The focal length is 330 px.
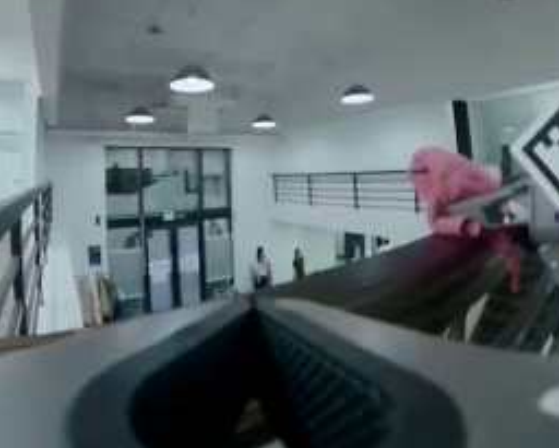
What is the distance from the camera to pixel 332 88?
6.725 metres

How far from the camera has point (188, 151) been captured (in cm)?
792.9

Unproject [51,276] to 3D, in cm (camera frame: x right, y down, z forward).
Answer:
(-207.3, 58.8, 270.1)

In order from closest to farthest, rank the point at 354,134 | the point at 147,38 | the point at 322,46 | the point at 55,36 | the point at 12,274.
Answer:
the point at 12,274
the point at 55,36
the point at 147,38
the point at 322,46
the point at 354,134

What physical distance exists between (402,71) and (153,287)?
7247 mm

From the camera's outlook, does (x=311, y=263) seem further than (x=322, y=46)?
Yes

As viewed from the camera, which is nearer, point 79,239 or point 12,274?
point 12,274

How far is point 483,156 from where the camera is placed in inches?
240.81

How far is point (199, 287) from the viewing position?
8.613 metres

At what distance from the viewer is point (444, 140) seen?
547.4 centimetres

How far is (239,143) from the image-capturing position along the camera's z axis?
844.7cm

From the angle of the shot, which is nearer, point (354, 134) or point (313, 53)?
point (313, 53)

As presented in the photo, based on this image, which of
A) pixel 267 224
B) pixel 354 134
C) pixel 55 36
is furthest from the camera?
pixel 267 224

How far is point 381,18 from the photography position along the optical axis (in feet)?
14.865

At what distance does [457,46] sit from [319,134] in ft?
12.461

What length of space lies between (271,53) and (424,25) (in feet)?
9.340

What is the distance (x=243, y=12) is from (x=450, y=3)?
10.745 feet

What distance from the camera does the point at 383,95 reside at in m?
5.879

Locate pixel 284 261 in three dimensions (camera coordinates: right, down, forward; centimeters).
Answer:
(16.4, 108.1, 974.2)

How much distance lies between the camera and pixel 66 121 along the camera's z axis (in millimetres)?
5711

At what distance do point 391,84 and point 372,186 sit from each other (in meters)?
2.118

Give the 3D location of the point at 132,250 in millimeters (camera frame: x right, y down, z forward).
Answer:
(-3386, 719, 7329)

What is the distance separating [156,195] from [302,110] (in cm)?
409.3
